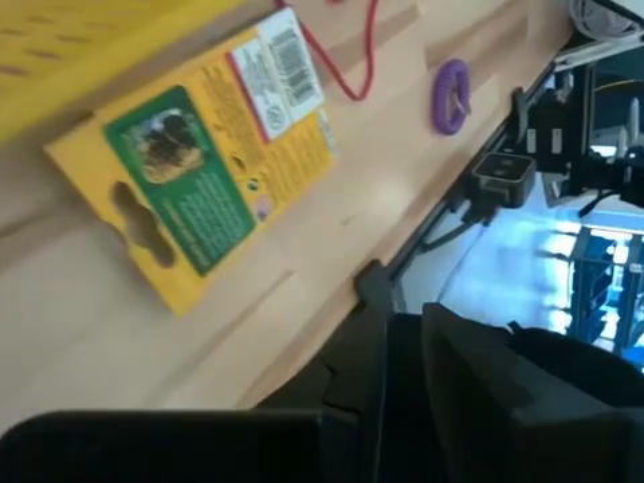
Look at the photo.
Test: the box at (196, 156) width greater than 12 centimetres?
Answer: No.
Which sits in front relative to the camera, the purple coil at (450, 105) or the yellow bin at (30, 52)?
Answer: The yellow bin.
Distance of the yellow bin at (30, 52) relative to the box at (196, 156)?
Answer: About 6.4 centimetres.
